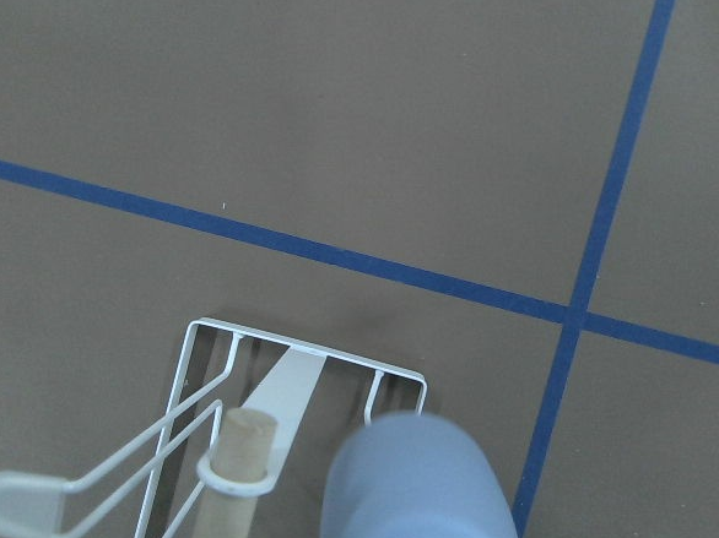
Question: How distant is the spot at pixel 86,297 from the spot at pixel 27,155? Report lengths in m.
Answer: approx 0.086m

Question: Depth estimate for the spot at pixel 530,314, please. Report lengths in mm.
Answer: It's 309mm away.

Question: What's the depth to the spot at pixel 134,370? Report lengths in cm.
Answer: 32.1cm or so.

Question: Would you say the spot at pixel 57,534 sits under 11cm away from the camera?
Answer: no

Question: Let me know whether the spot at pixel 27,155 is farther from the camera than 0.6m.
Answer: no

